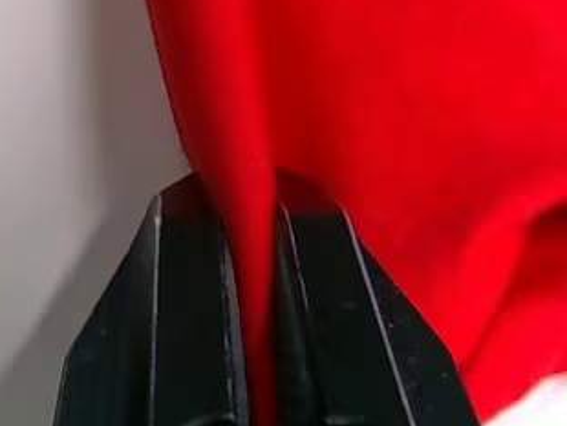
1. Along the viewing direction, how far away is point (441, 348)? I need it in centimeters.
6.8 cm
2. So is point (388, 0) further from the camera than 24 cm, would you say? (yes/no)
no
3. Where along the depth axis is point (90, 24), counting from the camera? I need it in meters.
0.118 m
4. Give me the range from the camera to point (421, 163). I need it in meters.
0.099 m
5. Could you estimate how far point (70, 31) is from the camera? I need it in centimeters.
11.7 cm
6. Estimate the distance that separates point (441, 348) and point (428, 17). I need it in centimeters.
6.0 cm
